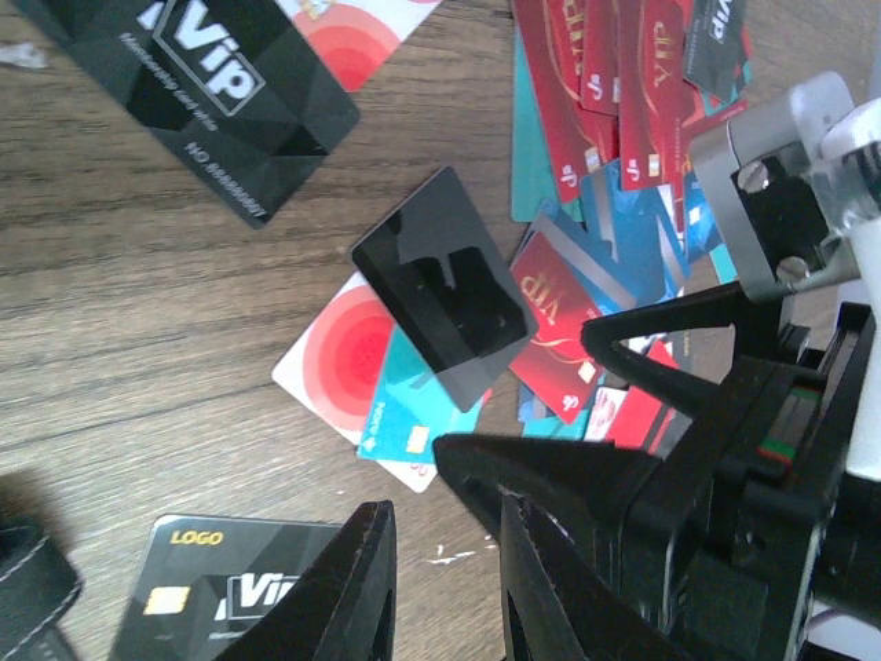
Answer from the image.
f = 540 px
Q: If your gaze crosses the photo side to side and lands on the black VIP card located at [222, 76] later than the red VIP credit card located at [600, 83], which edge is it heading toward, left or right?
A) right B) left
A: B
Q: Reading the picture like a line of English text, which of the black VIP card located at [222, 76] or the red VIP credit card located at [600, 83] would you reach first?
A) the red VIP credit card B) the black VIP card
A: B
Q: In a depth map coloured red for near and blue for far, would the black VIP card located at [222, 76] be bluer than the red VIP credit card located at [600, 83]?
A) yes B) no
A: B
